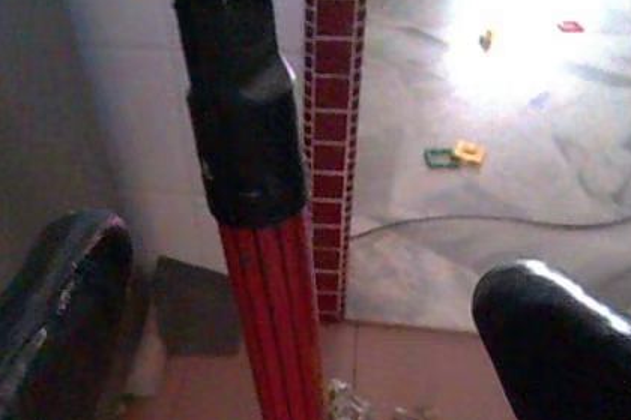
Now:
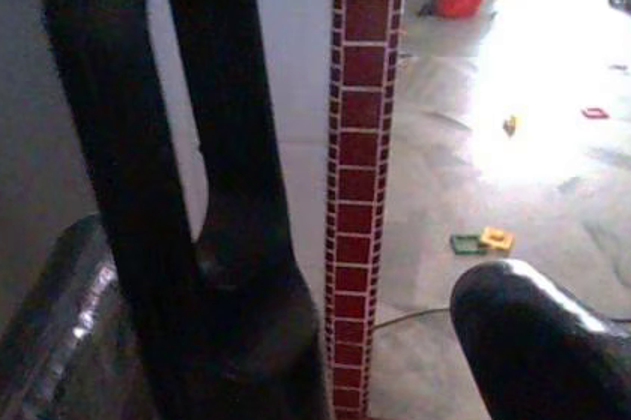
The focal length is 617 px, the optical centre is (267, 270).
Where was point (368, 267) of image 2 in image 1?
[344, 175]
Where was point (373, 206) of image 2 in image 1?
[347, 114]
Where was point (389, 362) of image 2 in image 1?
[365, 269]
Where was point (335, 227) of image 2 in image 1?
[312, 135]
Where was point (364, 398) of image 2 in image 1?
[341, 301]
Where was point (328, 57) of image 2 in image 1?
out of view
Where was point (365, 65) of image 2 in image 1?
out of view
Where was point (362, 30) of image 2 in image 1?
out of view
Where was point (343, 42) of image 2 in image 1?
out of view
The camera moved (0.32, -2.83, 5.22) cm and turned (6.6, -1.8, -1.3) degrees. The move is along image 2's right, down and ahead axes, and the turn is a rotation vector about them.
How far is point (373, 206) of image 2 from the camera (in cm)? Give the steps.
Match in image 1: (347, 114)
Lens distortion: small
With the camera's turn undone = (347, 114) rotated by (-6.6, 1.8, 1.3) degrees = (368, 189)
Parallax in y = 189 - 206 = -17 px
Pixels from centre = 189 - 270 = -81 px
Depth = (focal length * move down - pixels from centre * move ahead) / parallax = (617 * (-2.83) - (-81) * 5.22) / (-17) = (-1746.11 - (-422.82)) / (-17) = -1323.29 / (-17) = 77.8 cm
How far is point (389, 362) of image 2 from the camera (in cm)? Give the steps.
Match in image 1: (365, 269)
Lens distortion: small
With the camera's turn undone = (365, 269) rotated by (-6.6, 1.8, 1.3) degrees = (385, 343)
Parallax in y = 343 - 362 = -19 px
Pixels from centre = 343 - 270 = 73 px
Depth = (focal length * move down - pixels from centre * move ahead) / parallax = (617 * (-2.83) - 73 * 5.22) / (-19) = (-1746.11 - 381.06) / (-19) = -2127.17 / (-19) = 112.0 cm
